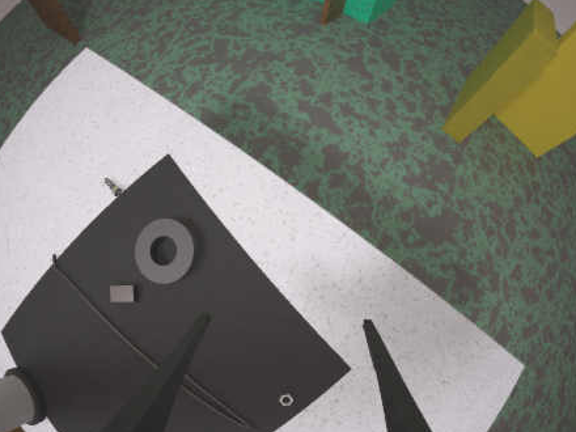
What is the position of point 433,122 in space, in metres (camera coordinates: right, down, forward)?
(0.729, -0.476, 1.229)

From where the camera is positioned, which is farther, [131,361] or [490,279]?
[490,279]

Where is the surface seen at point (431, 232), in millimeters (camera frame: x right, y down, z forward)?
(608, 67, 1087)

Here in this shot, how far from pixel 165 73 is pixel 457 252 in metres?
1.651

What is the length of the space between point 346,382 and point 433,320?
0.126m

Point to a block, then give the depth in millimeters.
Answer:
[123,293], 266 millimeters

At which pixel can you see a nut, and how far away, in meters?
(288, 402), 0.253 meters

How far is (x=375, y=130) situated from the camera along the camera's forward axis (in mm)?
1194

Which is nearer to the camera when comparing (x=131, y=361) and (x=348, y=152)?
(x=131, y=361)

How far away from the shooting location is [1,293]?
262 mm

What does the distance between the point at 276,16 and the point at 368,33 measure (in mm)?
548

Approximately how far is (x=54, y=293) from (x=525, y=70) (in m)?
1.375

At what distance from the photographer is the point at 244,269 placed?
0.292 metres

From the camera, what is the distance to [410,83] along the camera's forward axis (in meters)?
1.285

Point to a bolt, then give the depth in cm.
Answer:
[113,186], 29.9 cm

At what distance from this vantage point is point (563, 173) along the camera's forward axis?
123.2 cm

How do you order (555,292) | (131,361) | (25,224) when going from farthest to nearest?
(555,292) → (25,224) → (131,361)

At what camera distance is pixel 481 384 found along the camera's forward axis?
0.263 meters

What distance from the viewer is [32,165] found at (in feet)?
1.028

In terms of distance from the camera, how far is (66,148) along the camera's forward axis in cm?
32.1
